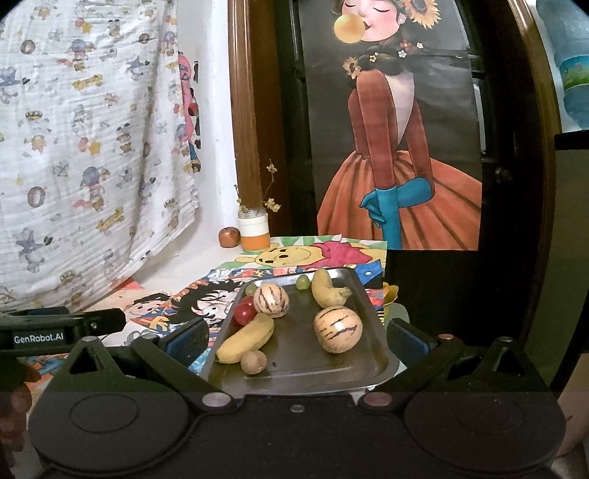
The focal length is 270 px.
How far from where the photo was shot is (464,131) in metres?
0.728

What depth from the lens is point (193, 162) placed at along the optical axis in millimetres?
697

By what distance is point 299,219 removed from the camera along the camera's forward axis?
3.328ft

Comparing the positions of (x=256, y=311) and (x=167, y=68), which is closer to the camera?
(x=256, y=311)

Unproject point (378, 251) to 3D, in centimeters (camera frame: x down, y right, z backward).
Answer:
(-0.7, 19.5, -64.5)

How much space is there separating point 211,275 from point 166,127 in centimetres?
37.8

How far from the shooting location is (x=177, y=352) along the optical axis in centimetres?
9.3

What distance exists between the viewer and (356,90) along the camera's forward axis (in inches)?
31.55

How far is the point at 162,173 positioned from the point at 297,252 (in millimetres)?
384

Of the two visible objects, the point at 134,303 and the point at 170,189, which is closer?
the point at 134,303

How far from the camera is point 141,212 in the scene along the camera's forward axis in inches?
20.99

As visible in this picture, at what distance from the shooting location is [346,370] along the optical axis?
0.865 ft

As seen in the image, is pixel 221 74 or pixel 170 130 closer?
pixel 170 130

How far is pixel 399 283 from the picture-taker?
0.962 m

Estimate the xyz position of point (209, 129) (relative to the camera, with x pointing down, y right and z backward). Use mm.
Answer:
(-381, -268, -753)

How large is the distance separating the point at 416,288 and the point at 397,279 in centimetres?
8.0

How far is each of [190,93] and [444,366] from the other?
830mm

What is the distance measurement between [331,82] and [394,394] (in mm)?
990

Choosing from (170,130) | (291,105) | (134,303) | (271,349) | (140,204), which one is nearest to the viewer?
(271,349)

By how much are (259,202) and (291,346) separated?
0.558m

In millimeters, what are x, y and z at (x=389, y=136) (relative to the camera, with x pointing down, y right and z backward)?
(-387, 304, -820)

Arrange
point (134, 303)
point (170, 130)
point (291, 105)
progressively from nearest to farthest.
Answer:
point (134, 303) → point (170, 130) → point (291, 105)

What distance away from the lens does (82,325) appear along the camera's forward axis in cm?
12.8
